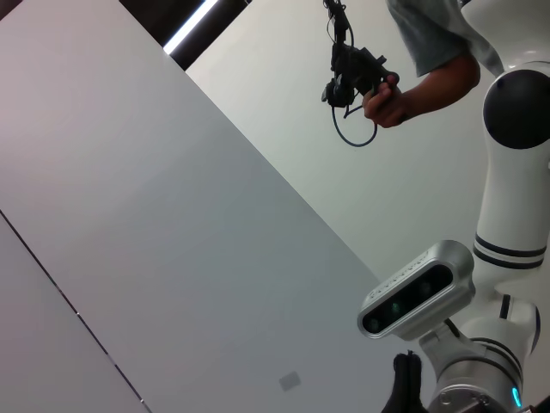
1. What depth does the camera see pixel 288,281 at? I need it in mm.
approximately 818 millimeters
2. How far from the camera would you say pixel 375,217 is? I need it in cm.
approximately 213.5 centimeters
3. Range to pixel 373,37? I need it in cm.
approximately 235.4 centimeters
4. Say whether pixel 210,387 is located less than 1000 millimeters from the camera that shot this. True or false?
true
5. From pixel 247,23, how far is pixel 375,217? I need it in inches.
approximately 42.5 inches
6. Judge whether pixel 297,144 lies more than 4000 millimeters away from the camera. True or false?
false
